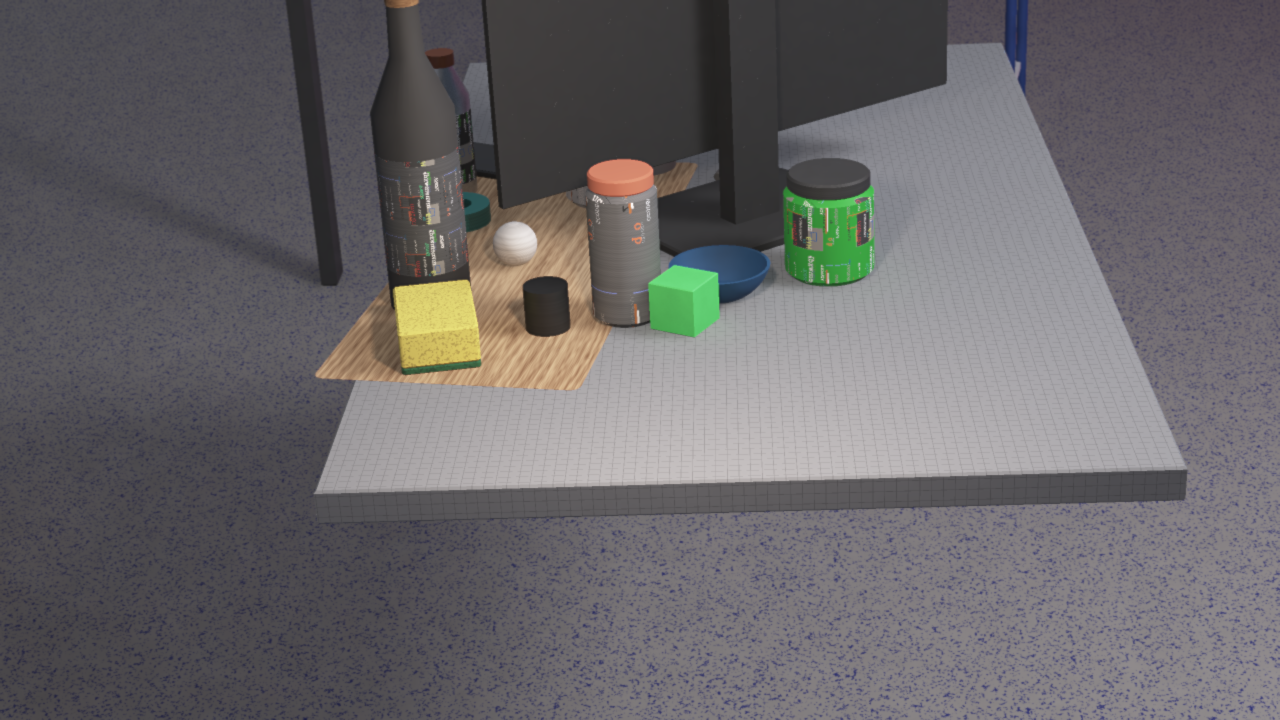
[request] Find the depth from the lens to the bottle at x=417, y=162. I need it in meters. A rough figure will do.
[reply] About 1.8 meters.
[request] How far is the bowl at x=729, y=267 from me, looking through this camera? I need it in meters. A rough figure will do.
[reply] About 1.9 meters.
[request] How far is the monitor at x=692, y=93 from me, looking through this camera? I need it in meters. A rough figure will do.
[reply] About 2.0 meters.
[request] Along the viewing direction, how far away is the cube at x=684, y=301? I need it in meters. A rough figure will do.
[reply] About 1.8 meters.
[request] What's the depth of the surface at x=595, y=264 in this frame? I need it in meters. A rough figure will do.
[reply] About 1.8 meters.
